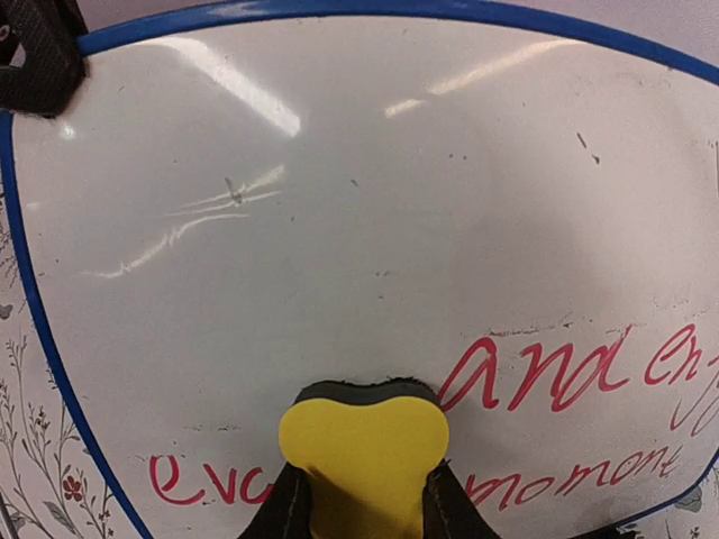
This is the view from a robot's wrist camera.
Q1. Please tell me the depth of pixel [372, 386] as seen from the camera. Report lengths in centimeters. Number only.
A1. 9.0

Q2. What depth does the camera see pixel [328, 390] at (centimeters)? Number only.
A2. 8.8

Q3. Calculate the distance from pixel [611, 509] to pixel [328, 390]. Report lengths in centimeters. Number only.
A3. 17.6

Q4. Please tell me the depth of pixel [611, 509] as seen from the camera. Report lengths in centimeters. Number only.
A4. 14.1

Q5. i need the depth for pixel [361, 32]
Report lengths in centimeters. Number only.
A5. 6.8

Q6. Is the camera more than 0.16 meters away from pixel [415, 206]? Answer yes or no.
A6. No

